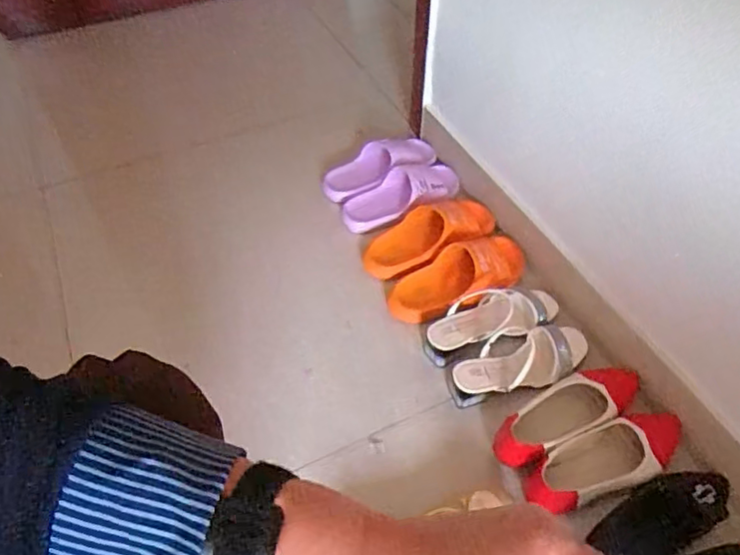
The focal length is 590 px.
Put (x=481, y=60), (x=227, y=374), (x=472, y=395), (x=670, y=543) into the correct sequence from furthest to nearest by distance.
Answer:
(x=481, y=60), (x=227, y=374), (x=472, y=395), (x=670, y=543)

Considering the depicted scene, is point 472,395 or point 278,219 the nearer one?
point 472,395

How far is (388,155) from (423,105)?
136mm

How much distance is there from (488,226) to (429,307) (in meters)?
0.213

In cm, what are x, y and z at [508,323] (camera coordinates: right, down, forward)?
(21.4, 7.2, 91.9)

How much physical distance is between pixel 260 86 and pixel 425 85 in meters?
0.409

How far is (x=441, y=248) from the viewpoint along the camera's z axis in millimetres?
1021

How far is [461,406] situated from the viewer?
0.887 meters

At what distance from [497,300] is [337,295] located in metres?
0.276

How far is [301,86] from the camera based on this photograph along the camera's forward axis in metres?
1.376

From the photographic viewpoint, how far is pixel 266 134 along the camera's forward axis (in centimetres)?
139.3

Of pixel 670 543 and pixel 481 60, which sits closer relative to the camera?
pixel 670 543

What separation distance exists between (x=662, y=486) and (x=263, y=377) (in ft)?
1.919

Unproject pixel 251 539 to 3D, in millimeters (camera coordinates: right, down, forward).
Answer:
(-56, 123, 276)

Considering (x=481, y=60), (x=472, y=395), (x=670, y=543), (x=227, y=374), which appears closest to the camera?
(x=670, y=543)

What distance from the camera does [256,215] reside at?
1253mm

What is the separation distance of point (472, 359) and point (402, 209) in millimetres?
335

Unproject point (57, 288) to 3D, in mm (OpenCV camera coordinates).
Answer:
(-682, 25, 1274)

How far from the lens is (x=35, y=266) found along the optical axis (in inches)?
49.36

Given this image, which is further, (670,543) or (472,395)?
(472,395)

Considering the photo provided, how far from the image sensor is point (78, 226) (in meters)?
1.255

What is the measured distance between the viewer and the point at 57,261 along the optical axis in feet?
4.146

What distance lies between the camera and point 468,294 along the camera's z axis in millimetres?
952
